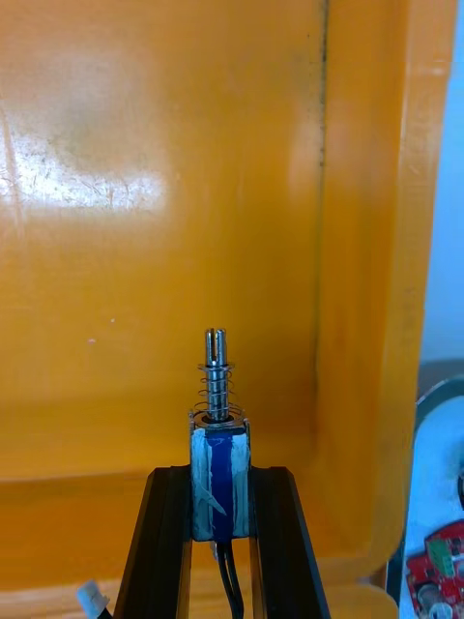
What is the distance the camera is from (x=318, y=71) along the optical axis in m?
0.183

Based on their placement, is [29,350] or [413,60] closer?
[413,60]

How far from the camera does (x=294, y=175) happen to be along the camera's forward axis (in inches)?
7.65

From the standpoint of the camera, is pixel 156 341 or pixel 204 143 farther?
pixel 156 341

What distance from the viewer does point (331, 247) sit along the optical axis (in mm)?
194

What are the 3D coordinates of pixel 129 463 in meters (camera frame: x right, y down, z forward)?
(-0.057, 0.099, 0.229)

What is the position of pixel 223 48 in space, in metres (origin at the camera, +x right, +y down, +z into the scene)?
(0.000, -0.118, 0.177)

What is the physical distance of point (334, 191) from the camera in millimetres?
186

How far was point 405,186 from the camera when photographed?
0.441 ft

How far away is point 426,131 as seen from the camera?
0.427 ft

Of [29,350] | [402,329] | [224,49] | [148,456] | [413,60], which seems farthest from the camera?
[148,456]

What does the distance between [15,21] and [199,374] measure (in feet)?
0.628

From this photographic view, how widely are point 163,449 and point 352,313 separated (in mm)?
138

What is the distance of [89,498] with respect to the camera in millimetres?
217

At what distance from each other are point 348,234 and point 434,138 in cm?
5.3

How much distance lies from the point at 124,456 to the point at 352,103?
8.77 inches

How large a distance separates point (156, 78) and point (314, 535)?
9.21 inches

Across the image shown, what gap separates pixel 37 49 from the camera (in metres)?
0.171

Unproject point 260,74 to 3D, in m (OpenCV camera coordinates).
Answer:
(0.018, -0.108, 0.181)

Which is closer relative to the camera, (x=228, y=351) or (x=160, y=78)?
(x=160, y=78)

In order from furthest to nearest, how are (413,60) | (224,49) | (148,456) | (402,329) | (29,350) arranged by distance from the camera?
(148,456), (29,350), (224,49), (402,329), (413,60)

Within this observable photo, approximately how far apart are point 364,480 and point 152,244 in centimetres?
15.3

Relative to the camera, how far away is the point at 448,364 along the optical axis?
23.1 cm
